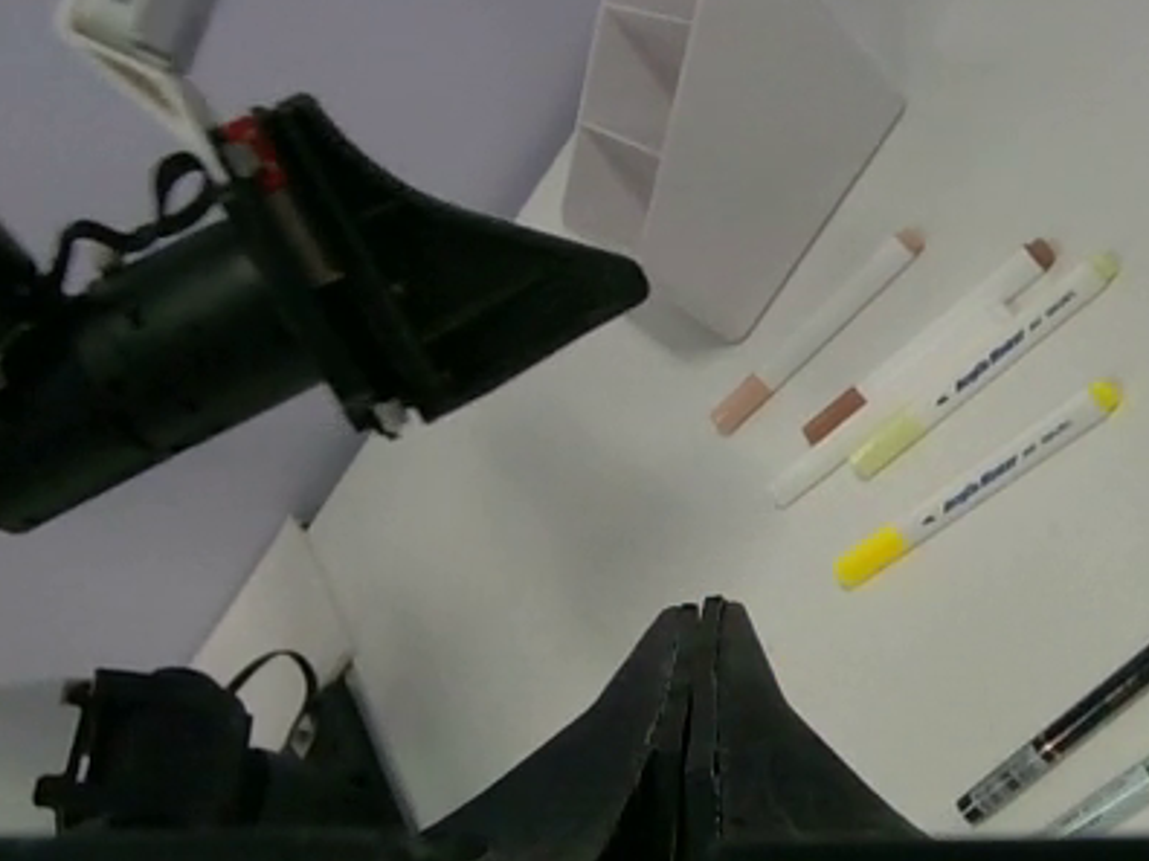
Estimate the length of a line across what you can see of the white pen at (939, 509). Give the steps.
Physical size ≈ 12.2 cm
Opposite edges: (838, 579), (1116, 389)
Size in the image = sqrt((1116 - 838)^2 + (579 - 389)^2) = 337 px
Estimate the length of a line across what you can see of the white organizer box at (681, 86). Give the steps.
Physical size ≈ 13.9 cm
Opposite edges: (596, 27), (839, 196)
Size in the image = sqrt((839 - 596)^2 + (196 - 27)^2) = 296 px
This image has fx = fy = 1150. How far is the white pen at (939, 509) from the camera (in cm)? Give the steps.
Depth = focal length * physical size / size in the image = 1150 * 12.2 / 337 = 41.6 cm
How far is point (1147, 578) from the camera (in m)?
0.353
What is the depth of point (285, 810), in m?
0.546
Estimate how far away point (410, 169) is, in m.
0.746
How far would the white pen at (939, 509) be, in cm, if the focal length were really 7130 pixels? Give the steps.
Depth = focal length * physical size / size in the image = 7130 * 12.2 / 337 = 258.1 cm
